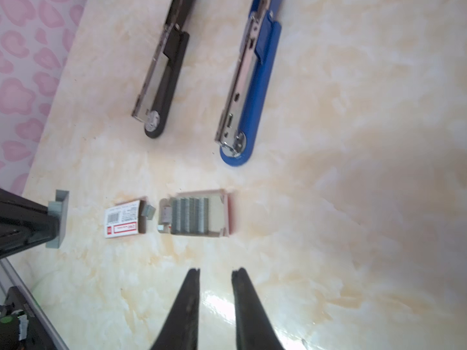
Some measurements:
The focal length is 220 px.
Question: Can you tell me the distance from the gripper's fingers to the blue stapler at (x=239, y=122) in inches? A rough figure will do.
Answer: Close to 6in.

